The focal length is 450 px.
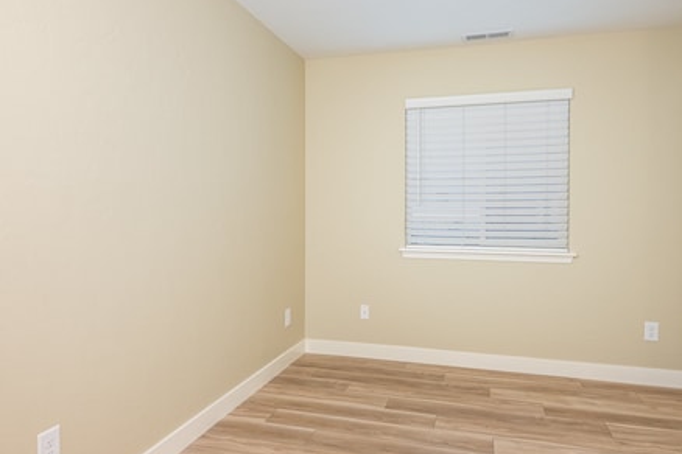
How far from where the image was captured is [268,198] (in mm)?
3197

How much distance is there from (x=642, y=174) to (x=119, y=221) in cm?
326

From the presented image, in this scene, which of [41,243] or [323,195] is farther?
[323,195]

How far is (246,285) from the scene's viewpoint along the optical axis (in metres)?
2.91

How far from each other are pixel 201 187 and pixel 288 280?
133cm

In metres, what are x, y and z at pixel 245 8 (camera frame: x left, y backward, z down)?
(0.60, -2.85, -1.37)

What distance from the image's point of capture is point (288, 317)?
3563mm

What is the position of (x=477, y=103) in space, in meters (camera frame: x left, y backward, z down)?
(-1.04, -3.42, -0.94)

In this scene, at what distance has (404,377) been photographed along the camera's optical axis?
3303 mm

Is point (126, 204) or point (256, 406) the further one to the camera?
point (256, 406)

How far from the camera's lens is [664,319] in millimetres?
3093

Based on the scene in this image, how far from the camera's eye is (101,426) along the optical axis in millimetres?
1827

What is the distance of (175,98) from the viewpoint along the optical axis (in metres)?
2.23

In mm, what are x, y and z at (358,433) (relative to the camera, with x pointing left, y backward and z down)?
(-99, -2458, 1118)

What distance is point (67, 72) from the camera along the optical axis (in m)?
1.67

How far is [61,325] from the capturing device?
165 centimetres

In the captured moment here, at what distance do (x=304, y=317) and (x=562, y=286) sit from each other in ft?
6.69

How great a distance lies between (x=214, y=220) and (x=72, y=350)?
1.04 m

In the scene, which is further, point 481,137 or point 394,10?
point 481,137

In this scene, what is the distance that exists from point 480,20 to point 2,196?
2804mm

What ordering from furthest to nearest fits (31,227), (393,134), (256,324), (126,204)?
(393,134)
(256,324)
(126,204)
(31,227)

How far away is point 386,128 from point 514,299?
165cm

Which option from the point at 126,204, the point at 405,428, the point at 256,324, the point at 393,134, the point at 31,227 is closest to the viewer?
the point at 31,227
